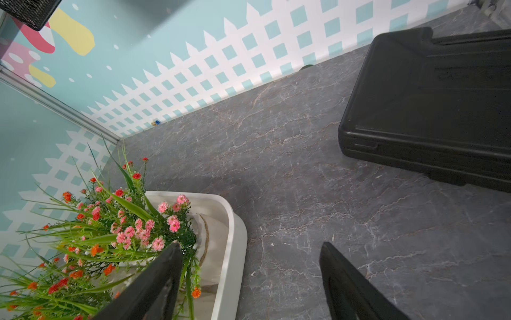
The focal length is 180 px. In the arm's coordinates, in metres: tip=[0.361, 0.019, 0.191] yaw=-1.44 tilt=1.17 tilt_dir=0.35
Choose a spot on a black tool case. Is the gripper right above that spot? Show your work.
Black tool case: at (426, 118)
Going straight down, the gripper lands at: (319, 283)
Gap right in the image ≈ 0.154 m
Gap up in the image ≈ 0.130 m
Image right, in the arm's axes = (cos(yaw), sin(yaw)) = (cos(-1.44), sin(-1.44)) = (0.130, -0.991)
Image up, in the arm's axes = (-sin(yaw), cos(yaw)) = (0.991, 0.130)
Move = gap right * image right + gap up * image up = 0.154 * (0.130, -0.991) + 0.130 * (0.991, 0.130) = (0.149, -0.136) m
Target = tip + move = (0.361, 0.019) + (0.149, -0.136) = (0.510, -0.117) m
Distance to move = sqrt(0.149^2 + (-0.136)^2) = 0.202 m
Lined up (within 0.02 m)? 0.202 >= 0.02, so no
